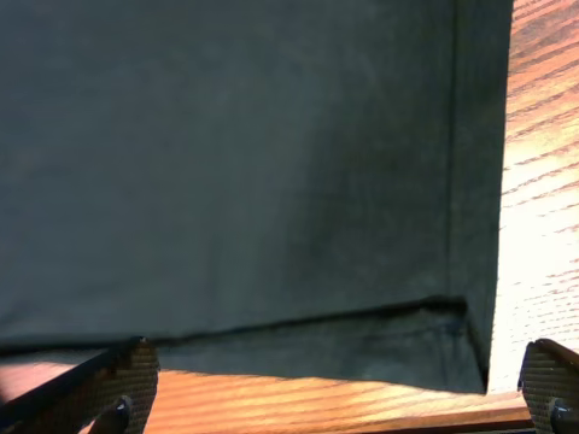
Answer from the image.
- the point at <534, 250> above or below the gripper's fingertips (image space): above
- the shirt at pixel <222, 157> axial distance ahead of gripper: 11.5 cm
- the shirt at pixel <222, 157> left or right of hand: left
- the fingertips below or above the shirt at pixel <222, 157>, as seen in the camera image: below
